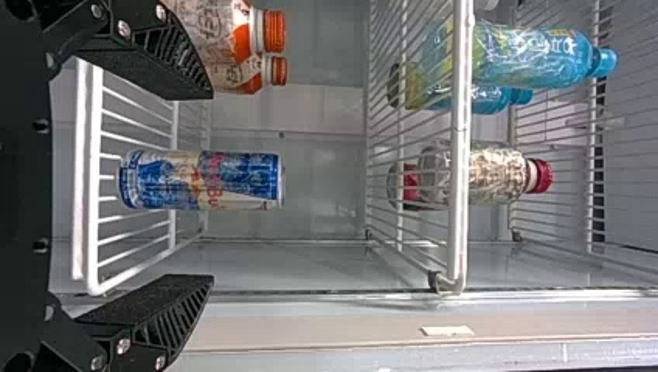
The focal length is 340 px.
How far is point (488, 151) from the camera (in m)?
0.332
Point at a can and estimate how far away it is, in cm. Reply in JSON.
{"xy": [200, 180], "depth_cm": 28.4}
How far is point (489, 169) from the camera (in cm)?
32.5
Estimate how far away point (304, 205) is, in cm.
59.9
